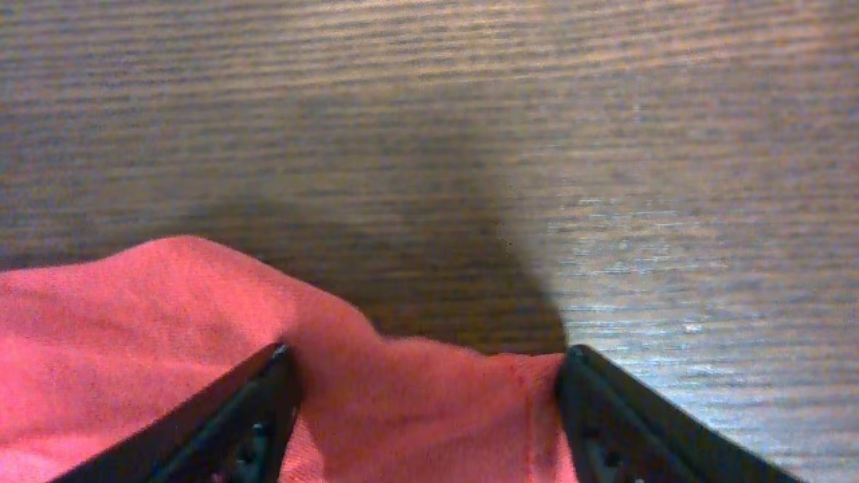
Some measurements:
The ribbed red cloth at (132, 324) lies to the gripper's left.
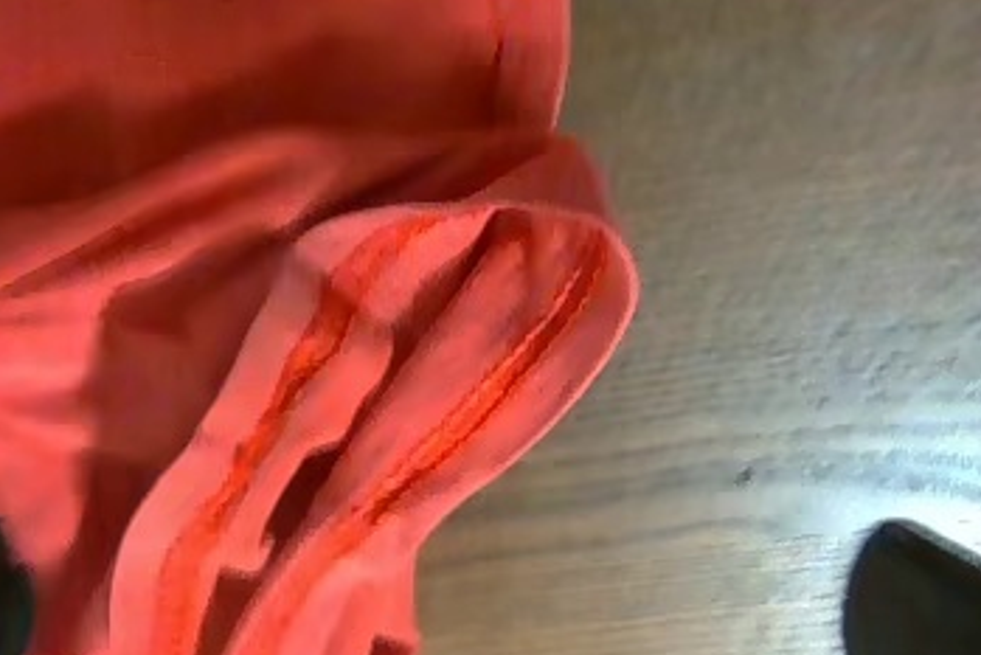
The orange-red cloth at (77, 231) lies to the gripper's left.
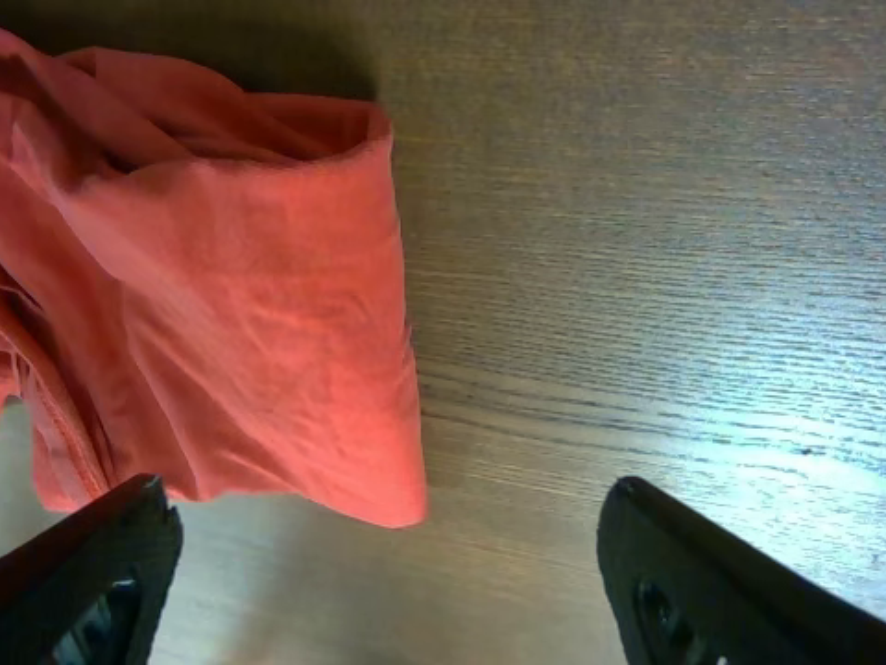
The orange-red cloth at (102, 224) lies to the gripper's left.
